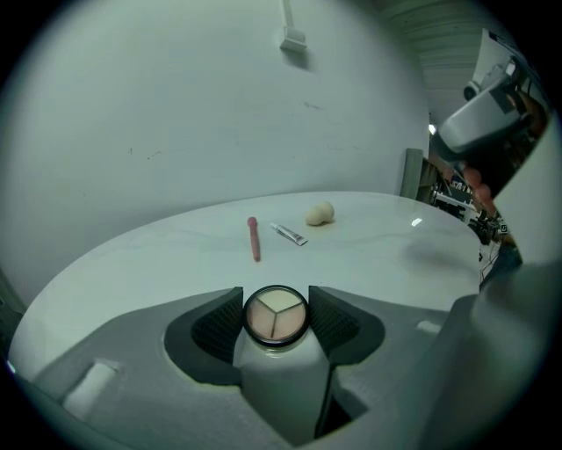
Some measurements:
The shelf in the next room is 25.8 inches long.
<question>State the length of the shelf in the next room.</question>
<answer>25.8 inches</answer>
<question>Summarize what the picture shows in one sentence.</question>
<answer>A fisheye view shows a gripper holding a round three-section palette in front of a white table with a few small items on it.</answer>
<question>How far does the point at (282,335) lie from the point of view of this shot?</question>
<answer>8 centimetres</answer>
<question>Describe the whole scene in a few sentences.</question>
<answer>A gripper with dark ridged pads holds a round, black-rimmed item with three pale sections over a white table. On the table are a pink stick-like object, a small tube and a pale rounded object, with a plain pale wall behind them. At the right, another piece of equipment and a cluttered background are partly visible.</answer>
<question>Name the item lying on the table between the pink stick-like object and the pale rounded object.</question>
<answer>A small tube</answer>
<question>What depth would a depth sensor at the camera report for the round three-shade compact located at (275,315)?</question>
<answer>9 centimetres</answer>
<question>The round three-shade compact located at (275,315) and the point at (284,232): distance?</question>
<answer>15 centimetres</answer>
